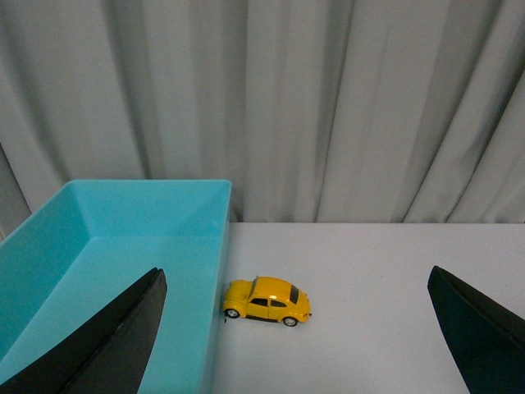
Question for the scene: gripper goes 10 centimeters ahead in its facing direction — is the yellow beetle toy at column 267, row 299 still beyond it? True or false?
true

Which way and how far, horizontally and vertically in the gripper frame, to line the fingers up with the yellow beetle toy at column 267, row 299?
left 0.2 centimeters, down 21.8 centimeters

